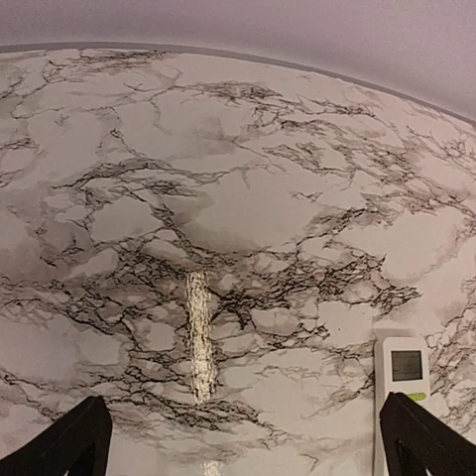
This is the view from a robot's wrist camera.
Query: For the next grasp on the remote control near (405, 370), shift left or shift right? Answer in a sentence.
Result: With respect to the fingers, the remote control near (405, 370) is located on the right.
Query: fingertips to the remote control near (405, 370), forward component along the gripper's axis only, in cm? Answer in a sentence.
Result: In the gripper's forward direction, the gap from the tips to the remote control near (405, 370) measures 12.5 centimetres.
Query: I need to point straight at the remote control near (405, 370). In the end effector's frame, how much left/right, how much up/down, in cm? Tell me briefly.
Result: The gripper should go 14.0 centimetres right and 11.6 centimetres down.
